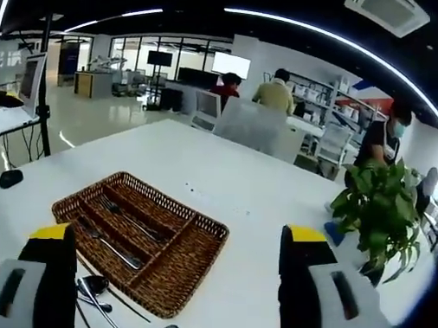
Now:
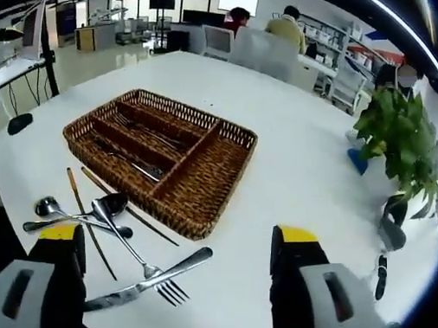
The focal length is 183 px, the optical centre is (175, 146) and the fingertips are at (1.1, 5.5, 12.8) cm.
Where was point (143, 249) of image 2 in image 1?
[121, 321]
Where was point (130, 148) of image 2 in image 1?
[112, 234]
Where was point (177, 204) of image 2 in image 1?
[150, 289]
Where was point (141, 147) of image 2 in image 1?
[122, 237]
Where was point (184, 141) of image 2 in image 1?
[161, 232]
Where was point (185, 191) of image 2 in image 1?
[159, 279]
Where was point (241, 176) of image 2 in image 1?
[210, 266]
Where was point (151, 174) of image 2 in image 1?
[130, 262]
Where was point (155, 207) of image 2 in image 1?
[131, 294]
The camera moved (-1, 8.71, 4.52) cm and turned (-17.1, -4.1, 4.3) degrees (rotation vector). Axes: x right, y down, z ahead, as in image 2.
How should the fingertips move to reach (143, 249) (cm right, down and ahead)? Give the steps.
In image 1: (121, 321)
Lens distortion: too large to triangulate
Depth by eye: about 23.2 cm
Right of the camera: about -4.6 cm
Down from the camera: about 14.8 cm
From the fingertips = (right, down, depth) - fingertips = (-4.6, 14.8, 23.2) - (1.1, 5.5, 12.8) = (-5.7, 9.3, 10.4) cm
Between the fingers? no
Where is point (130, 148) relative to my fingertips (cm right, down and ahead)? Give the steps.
In image 1: (112, 234)
Lens distortion: too large to triangulate
Depth by eye: about 36.3 cm
Right of the camera: about -9.1 cm
Down from the camera: about 0.4 cm
From the fingertips = (right, down, depth) - fingertips = (-9.1, 0.4, 36.3) - (1.1, 5.5, 12.8) = (-10.2, -5.1, 23.5) cm
Between the fingers? no
